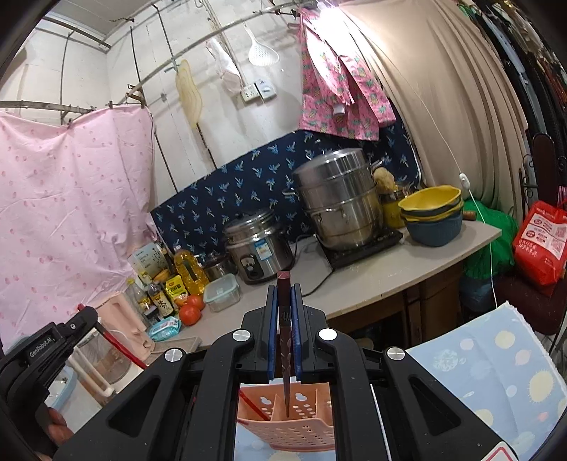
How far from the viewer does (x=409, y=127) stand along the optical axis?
31.94 inches

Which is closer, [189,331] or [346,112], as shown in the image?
[189,331]

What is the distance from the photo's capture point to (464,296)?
73.7 cm

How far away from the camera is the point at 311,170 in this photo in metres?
0.69

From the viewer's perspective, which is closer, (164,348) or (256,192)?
(164,348)

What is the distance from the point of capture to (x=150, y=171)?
3.665 feet

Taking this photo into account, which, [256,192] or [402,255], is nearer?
[402,255]

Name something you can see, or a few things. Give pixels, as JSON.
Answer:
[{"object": "darker maroon chopstick", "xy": [285, 340]}, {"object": "basket", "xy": [294, 432]}, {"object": "blue patterned cloth", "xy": [496, 383]}]

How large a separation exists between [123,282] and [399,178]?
1391mm

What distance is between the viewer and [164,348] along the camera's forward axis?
60.1 centimetres

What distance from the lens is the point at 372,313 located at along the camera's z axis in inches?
26.72

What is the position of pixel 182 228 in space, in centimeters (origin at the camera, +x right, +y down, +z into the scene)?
(-58.7, -5.9, 116.3)

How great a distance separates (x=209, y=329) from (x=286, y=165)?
795 mm

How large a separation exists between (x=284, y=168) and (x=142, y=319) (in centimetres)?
97.8

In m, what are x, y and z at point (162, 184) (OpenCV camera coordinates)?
(-0.761, -0.333, 1.179)

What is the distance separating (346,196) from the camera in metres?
0.68

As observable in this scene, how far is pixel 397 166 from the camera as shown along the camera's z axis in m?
0.90

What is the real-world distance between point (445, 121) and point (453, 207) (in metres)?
0.56
